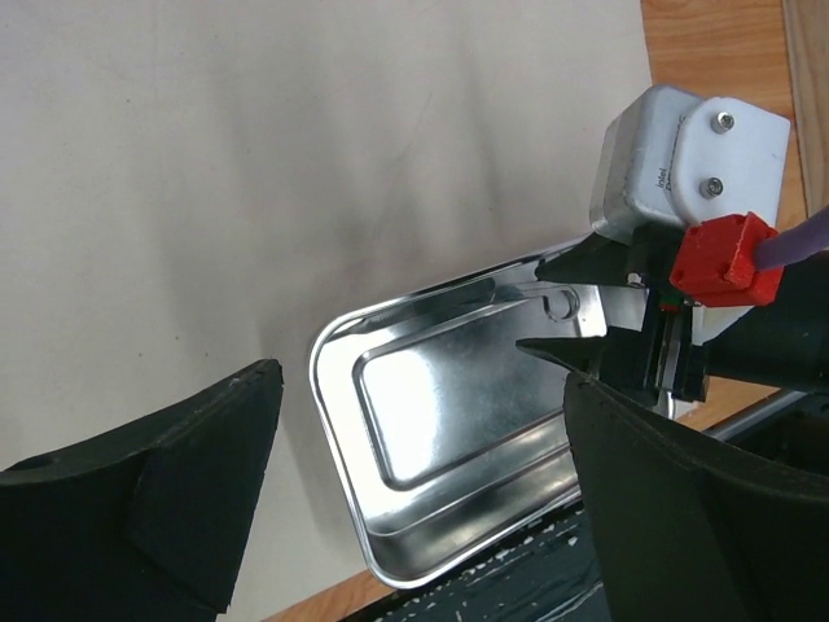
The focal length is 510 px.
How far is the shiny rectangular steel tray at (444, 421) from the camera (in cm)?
32.6
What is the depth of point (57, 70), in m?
0.24
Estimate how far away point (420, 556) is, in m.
0.30
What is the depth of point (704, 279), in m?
0.12
